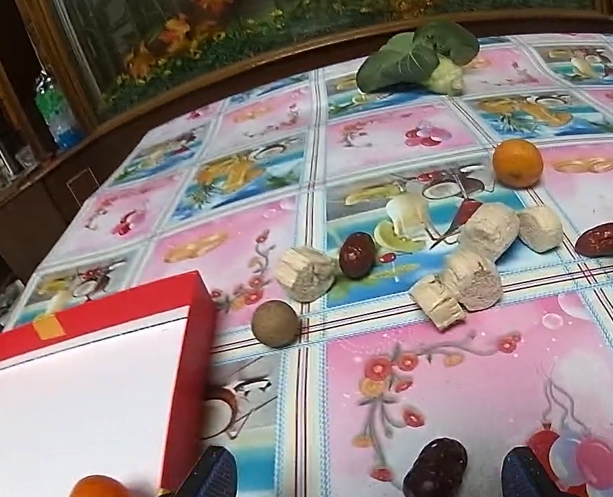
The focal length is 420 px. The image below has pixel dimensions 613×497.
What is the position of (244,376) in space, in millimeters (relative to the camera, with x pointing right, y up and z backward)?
(-30, -59, -192)

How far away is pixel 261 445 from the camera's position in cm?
15.8

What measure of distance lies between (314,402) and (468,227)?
0.111 m

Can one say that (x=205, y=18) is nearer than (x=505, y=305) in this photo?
No

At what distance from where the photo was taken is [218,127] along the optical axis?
1.810ft

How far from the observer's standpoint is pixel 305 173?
0.349 meters

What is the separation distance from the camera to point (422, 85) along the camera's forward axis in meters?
0.452

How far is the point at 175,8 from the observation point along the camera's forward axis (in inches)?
45.81

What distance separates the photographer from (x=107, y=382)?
211mm

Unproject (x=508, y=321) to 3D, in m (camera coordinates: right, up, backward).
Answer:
(0.088, -0.030, -0.168)

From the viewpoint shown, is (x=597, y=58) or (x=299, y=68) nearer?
(x=597, y=58)

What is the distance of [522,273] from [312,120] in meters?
0.334

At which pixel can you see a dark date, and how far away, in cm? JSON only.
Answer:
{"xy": [434, 473], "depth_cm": 11.0}

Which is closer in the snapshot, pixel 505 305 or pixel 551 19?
pixel 505 305

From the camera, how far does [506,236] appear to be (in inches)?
7.50

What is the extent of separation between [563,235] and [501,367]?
99 mm

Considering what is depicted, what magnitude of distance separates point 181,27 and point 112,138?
429 mm

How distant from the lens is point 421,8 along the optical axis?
115.2cm
